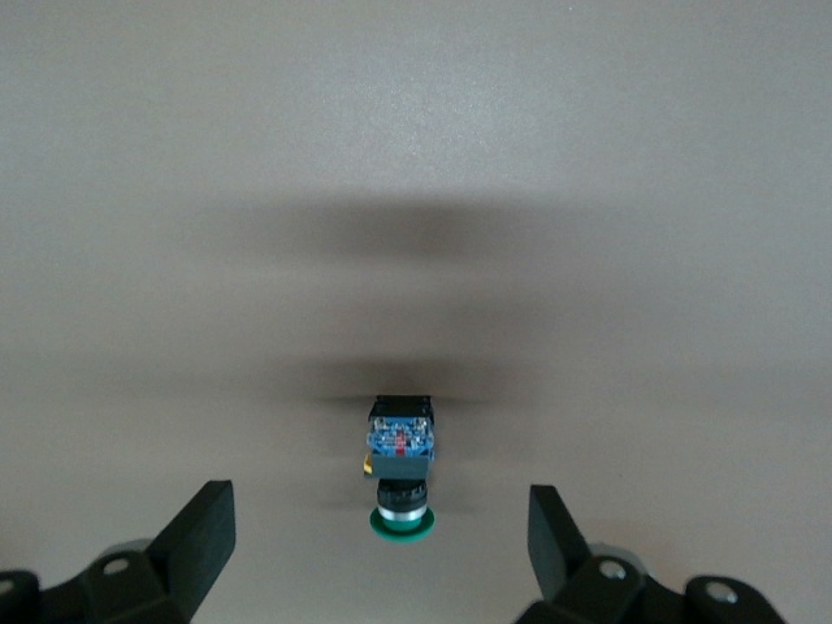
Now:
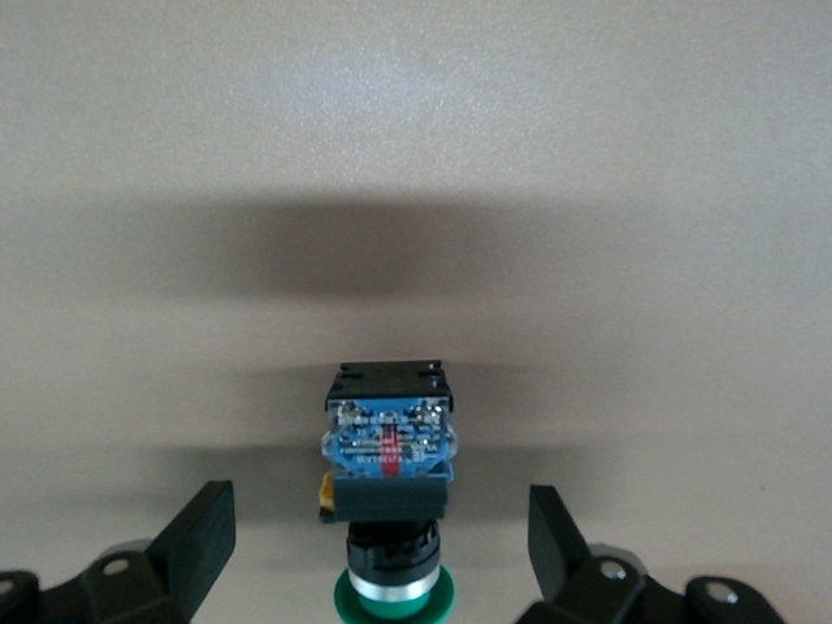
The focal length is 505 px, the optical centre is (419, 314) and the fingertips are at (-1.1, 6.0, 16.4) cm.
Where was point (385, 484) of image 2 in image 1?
[397, 460]
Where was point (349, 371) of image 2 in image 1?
[380, 400]
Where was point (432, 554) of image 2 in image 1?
[422, 498]
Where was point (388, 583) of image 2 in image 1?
[398, 510]
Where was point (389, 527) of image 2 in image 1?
[399, 481]
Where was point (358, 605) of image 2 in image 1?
[381, 522]
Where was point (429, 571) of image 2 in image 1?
[421, 506]
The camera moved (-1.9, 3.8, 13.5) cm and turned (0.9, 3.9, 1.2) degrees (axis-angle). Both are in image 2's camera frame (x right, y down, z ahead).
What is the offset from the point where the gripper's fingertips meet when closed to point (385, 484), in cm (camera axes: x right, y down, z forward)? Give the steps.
Same point in image 1: (397, 460)
Lens distortion: small, but the parallax is too slight for a reliable depth
Estimated depth ≈ 13.7 cm
Right of the camera = (x - centre x) * depth / focal length = (385 - 419) * 13.7 / 505 = -0.9 cm
Down from the camera = (y - centre y) * depth / focal length = (484 - 314) * 13.7 / 505 = 4.6 cm
From the fingertips = (right, down, depth) - fingertips = (-0.9, 4.6, 13.7) - (-1.1, 6.0, 16.4) = (0.2, -1.4, -2.7) cm
If I closed now, would that point be between the fingertips? maybe
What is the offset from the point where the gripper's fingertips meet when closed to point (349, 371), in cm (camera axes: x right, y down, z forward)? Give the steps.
Same point in image 1: (380, 400)
Lens distortion: small
With the camera's turn undone = (380, 400) rotated by (-0.9, -3.9, -1.2) degrees = (347, 410)
Shift in y = 410 - 371 = 39 px
Pixels from centre = 410 - 314 = 96 px
Depth = (focal length * move down - pixels from centre * move ahead) / shift = (505 * 3.8 - 96 * 13.5) / 39 = (1919 - 1296) / 39 = 623 / 39 = 16.0 cm
Right of the camera = (x - centre x) * depth / focal length = (349 - 419) * 16.0 / 505 = -2.2 cm
Down from the camera = (y - centre y) * depth / focal length = (371 - 314) * 16.0 / 505 = 1.8 cm
From the fingertips = (right, down, depth) - fingertips = (-2.2, 1.8, 16.0) - (-1.1, 6.0, 16.4) = (-1.1, -4.2, -0.4) cm
If I closed now, would that point be between the fingertips? no
